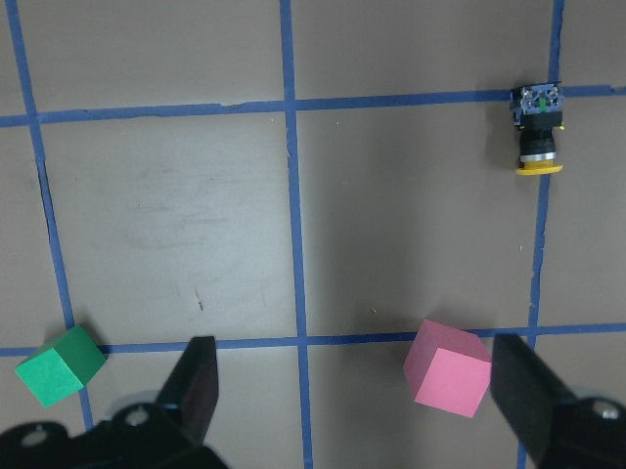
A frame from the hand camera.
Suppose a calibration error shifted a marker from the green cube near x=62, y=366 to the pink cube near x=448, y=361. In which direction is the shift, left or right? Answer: Right.
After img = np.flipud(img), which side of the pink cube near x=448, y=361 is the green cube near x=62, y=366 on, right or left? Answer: Left.
